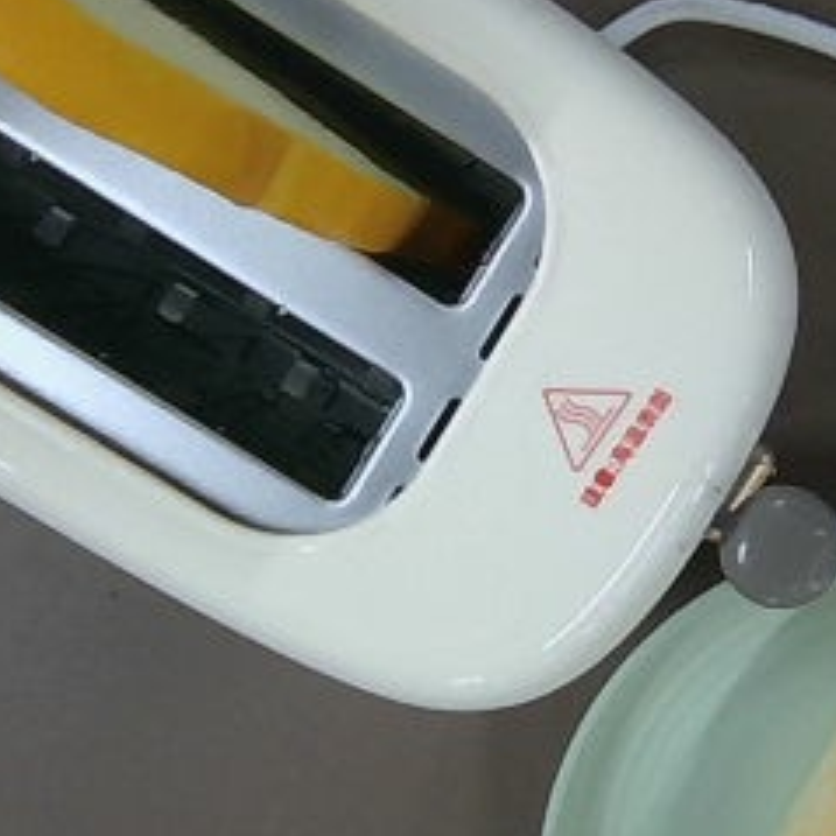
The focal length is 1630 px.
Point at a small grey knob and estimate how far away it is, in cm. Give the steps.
Location: (781, 540)
Edge pixels: (742, 590), (828, 503)
Span in the image = sqrt((828 - 742)^2 + (590 - 503)^2) = 122 px
True span: about 2.3 cm
Distance from the camera = focal length * true span / span in the image = 1630 * 2.3 / 122 = 30.7 cm
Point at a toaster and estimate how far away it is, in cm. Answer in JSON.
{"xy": [36, 92], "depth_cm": 21.5}
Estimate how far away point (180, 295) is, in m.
0.322
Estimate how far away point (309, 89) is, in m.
0.321
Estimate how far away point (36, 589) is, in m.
0.449
